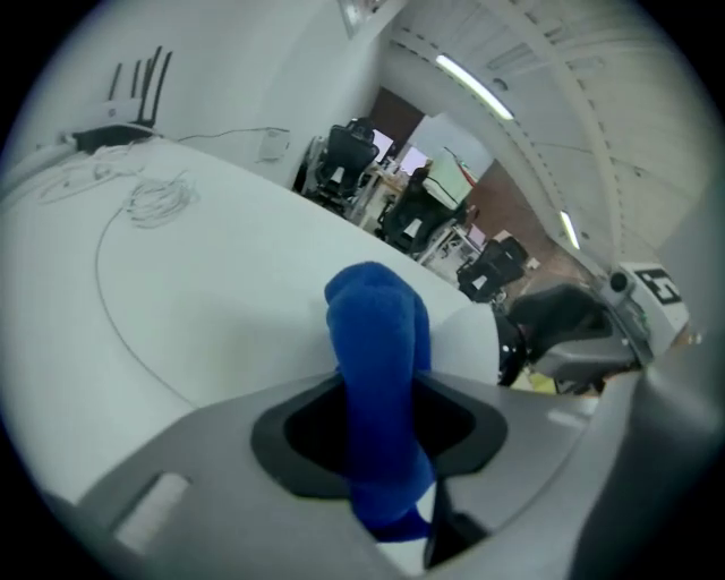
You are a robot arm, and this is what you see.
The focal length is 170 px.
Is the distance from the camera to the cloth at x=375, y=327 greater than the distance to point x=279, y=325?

No.

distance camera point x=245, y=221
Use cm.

18.3 cm.

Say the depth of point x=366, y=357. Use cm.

9.1 cm.

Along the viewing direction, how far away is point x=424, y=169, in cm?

104.9 cm.

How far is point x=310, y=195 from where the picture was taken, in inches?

75.3 in.

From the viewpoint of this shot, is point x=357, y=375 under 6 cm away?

No.

